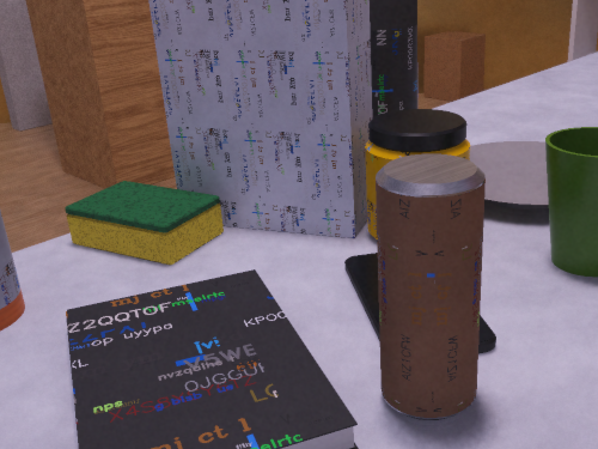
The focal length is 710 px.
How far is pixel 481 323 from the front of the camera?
1.446 ft

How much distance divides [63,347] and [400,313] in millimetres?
238

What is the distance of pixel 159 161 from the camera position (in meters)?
2.790

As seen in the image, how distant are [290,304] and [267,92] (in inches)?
6.98

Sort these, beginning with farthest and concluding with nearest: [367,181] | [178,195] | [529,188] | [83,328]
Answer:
[529,188] > [178,195] > [367,181] > [83,328]

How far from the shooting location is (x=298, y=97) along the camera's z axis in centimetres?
56.2

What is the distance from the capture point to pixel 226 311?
46.2cm

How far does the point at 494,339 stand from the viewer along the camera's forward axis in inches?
16.75

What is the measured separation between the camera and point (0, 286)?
491 millimetres

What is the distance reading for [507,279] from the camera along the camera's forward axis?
0.509m

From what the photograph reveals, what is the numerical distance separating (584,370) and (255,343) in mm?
194

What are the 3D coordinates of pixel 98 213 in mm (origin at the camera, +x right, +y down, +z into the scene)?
(-162, -9, 591)

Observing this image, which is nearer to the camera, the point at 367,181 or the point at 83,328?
the point at 83,328

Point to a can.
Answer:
(429,283)

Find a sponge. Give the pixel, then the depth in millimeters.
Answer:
(145, 220), 570 millimeters

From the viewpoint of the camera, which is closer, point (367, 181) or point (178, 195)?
point (367, 181)

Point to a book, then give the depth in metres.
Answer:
[194, 398], 0.380 metres

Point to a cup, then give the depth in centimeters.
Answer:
[595, 195], 47.1 centimeters

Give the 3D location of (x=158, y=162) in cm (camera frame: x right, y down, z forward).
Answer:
(-53.9, -23.9, 278.8)

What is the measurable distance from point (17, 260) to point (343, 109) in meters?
0.296

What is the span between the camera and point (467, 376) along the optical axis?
14.30 inches
